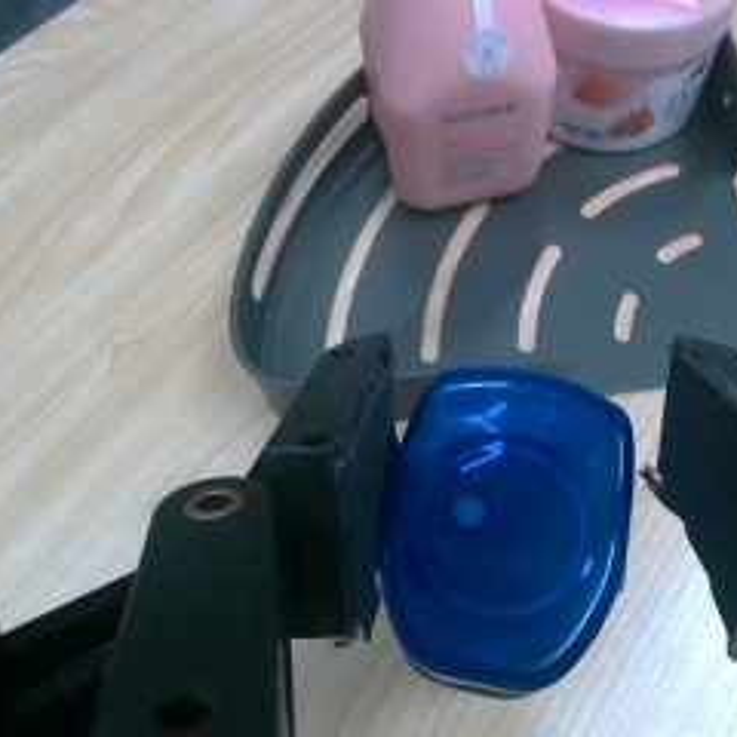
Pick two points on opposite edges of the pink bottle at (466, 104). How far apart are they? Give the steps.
Physical span ~ 6.9 cm
Edges: (373, 104), (551, 104)
Span in pixels = 551 - 373 = 178 px
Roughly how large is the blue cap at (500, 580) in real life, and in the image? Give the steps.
Physical span ~ 3.9 cm
Edges: (486, 693), (526, 373)
Span in pixels = sqrt((526 - 486)**2 + (693 - 373)**2) = 322 px
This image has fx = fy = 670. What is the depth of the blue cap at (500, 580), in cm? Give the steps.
Distance from the camera = focal length * physical span / span in pixels = 670 * 3.9 / 322 = 8.1 cm
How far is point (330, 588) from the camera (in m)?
0.08
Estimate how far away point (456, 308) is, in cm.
28.7
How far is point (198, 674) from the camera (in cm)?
5.1
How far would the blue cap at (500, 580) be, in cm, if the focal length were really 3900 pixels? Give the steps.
Distance from the camera = focal length * physical span / span in pixels = 3900 * 3.9 / 322 = 47.2 cm
